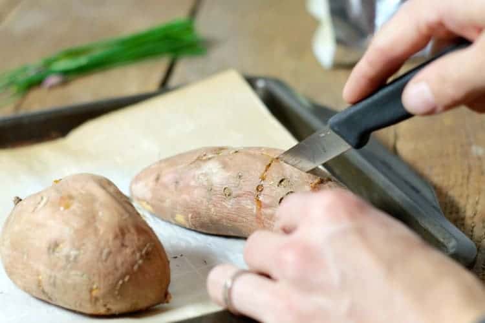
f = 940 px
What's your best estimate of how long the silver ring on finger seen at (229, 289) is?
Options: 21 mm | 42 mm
21 mm
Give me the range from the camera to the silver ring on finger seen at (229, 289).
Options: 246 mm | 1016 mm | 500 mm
500 mm
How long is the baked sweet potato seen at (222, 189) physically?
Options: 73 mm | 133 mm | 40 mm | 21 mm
133 mm
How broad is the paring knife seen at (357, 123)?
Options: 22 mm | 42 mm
22 mm
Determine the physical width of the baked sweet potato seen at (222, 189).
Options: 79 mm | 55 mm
55 mm
